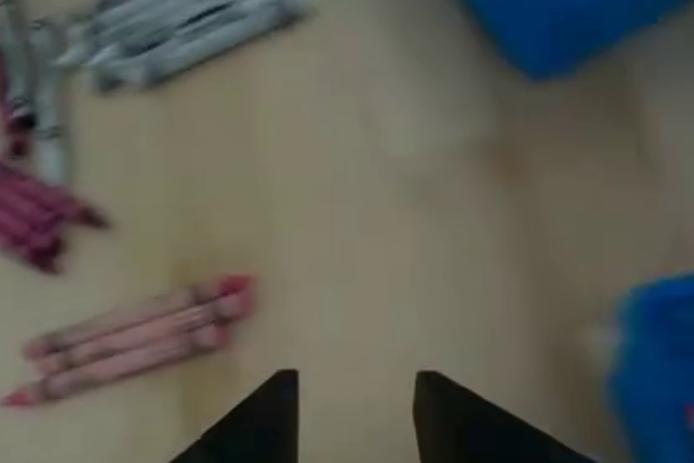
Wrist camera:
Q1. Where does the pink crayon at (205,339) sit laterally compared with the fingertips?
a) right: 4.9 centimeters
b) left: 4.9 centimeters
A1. b)

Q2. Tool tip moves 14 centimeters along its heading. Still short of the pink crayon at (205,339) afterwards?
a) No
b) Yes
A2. a)

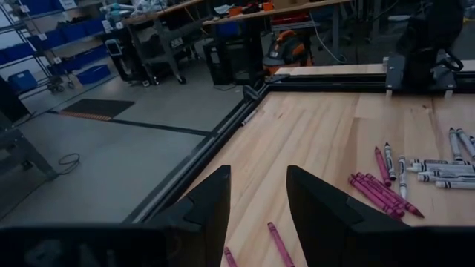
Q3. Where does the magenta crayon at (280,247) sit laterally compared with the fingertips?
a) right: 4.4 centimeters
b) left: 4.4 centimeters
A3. a)

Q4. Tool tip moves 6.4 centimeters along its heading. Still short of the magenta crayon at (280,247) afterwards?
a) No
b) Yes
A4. b)

